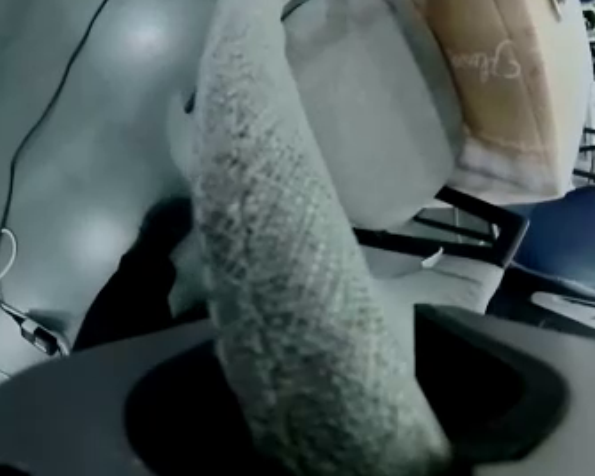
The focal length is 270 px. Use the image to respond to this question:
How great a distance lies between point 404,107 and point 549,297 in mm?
1948

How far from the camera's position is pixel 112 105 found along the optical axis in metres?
0.56

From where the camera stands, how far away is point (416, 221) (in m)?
1.07

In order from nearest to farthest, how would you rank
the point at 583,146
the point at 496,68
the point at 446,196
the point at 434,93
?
1. the point at 496,68
2. the point at 434,93
3. the point at 446,196
4. the point at 583,146

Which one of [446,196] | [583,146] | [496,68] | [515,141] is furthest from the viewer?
[583,146]

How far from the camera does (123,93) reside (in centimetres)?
56.2

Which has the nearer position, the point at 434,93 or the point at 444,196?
the point at 434,93

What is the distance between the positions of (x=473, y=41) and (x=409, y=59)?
0.12m

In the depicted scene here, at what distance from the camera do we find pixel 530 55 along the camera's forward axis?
219 millimetres

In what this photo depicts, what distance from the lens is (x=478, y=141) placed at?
0.41 m

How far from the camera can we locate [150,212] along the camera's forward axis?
26.96 inches

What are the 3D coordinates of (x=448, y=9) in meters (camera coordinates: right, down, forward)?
(0.211, -0.326, 0.255)

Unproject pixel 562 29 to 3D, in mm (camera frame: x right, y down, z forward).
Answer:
(500, -379, 253)

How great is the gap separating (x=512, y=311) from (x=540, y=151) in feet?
4.41

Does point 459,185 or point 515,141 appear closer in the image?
point 515,141

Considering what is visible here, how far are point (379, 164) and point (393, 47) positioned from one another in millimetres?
205

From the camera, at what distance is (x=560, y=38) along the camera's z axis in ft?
0.82

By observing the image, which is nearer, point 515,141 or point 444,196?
point 515,141

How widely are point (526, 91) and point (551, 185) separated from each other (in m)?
0.19

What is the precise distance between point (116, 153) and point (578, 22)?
4.163 ft

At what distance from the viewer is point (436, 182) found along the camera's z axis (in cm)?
48.2

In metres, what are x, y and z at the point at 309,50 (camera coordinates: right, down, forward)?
(0.009, -0.251, 0.306)

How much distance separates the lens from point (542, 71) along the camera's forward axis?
223mm
